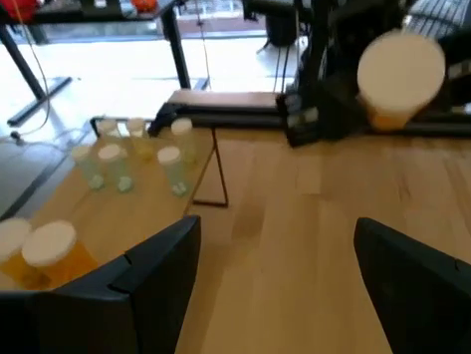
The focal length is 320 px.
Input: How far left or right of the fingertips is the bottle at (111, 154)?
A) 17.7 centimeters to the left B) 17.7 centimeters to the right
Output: A
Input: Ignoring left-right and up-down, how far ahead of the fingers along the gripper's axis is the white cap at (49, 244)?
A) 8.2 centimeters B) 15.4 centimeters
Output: B
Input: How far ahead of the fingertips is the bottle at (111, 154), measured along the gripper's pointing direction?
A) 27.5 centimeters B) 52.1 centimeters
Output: A
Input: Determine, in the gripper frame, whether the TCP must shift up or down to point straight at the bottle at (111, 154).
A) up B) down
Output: B
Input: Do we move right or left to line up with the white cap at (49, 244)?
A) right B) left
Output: B
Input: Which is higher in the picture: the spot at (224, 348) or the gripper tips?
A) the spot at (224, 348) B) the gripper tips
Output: B
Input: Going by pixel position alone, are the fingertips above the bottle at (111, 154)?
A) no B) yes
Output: A
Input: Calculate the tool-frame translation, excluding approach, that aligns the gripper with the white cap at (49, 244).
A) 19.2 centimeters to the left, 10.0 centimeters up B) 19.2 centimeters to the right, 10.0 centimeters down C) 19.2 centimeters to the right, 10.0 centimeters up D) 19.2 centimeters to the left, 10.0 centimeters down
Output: D
